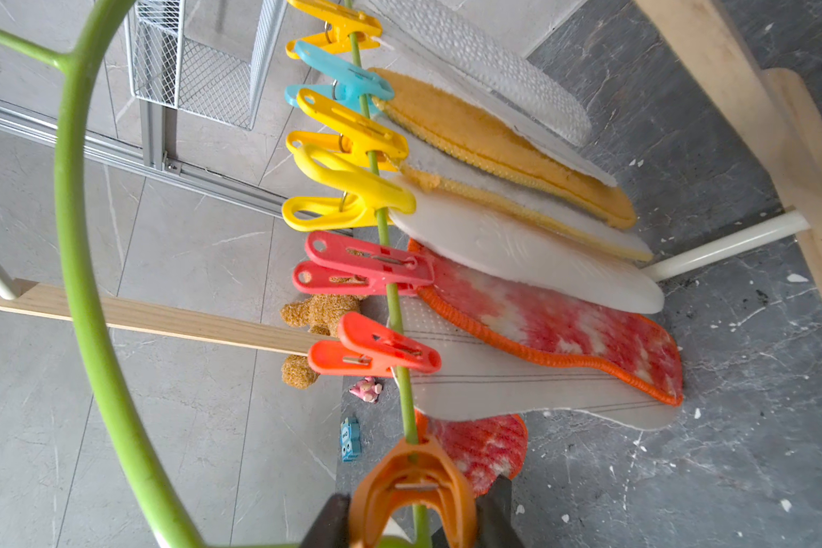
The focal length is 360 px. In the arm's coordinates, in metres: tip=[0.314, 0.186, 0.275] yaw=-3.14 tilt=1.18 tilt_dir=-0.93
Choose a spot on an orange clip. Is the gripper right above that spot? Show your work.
Orange clip: at (417, 476)
Where the gripper would land: (417, 511)
Error right in the picture ≈ 0.001 m
Error up in the picture ≈ 0.008 m
Picture right, in the arm's axes = (cos(yaw), sin(yaw)) = (cos(-3.14), sin(-3.14)) = (-1.000, -0.002)
Picture up, in the arm's axes = (-sin(yaw), cos(yaw)) = (0.002, -1.000)
Move = error right × picture right + error up × picture up = 0.001 × (-1.000, -0.002) + 0.008 × (0.002, -1.000) = (-0.001, -0.008) m
Goal = tip + move = (0.314, 0.186) + (-0.001, -0.008) = (0.313, 0.178) m
Length of the move = √((-0.001)² + (-0.008)²) = 0.008 m
Lined up (within 0.02 m)? 0.008 < 0.02, so yes
